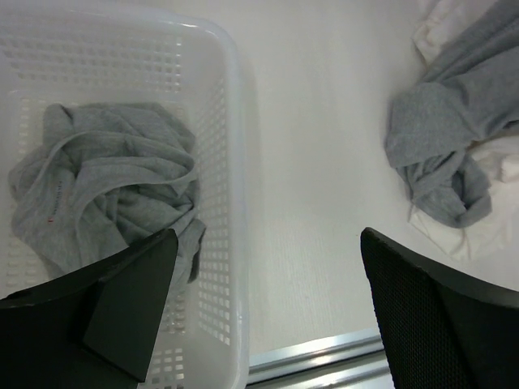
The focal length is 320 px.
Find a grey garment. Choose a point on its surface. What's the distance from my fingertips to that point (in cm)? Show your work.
Where the fingertips would meet: at (265, 235), depth ~ 14.9 cm
Grey garment: at (105, 178), depth ~ 26.1 cm
Ahead = object depth - fingertip depth = 26.1 - 14.9 = 11.2 cm
Right of the fingertips ~ -13.2 cm
Down from the fingertips ~ -3.3 cm
Straight-line distance = sqrt(ahead**2 + right**2 + down**2) = sqrt(11.2**2 + (-13.2)**2 + (-3.3)**2) = 17.6 cm
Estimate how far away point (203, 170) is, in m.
0.34
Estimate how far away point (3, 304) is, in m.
0.06
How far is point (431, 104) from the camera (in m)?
0.43
